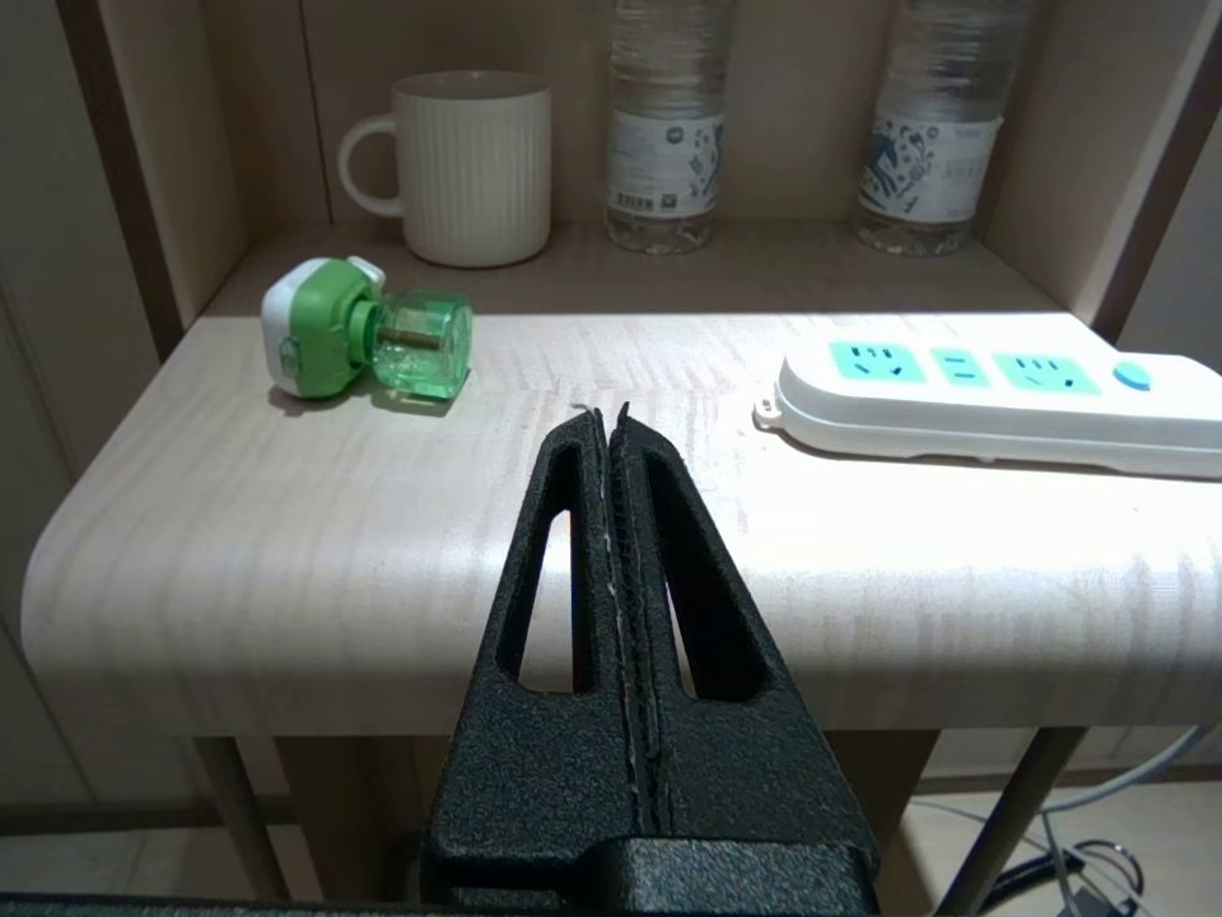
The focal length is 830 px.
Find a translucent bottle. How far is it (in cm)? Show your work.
Location: (959, 36)
Opposite edges: (877, 103), (994, 135)
Size in pixels = √((994 - 877)² + (135 - 103)²) = 121 px
Real size ≈ 6.5 cm
Depth = focal length · real size / size in pixels = 830 · 6.5 / 121 = 44.6 cm
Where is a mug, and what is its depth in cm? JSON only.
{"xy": [466, 119], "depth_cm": 43.7}
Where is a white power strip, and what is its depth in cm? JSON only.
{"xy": [993, 390], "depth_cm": 31.4}
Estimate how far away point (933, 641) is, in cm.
27.7
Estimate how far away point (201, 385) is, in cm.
38.6
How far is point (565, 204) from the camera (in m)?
0.547
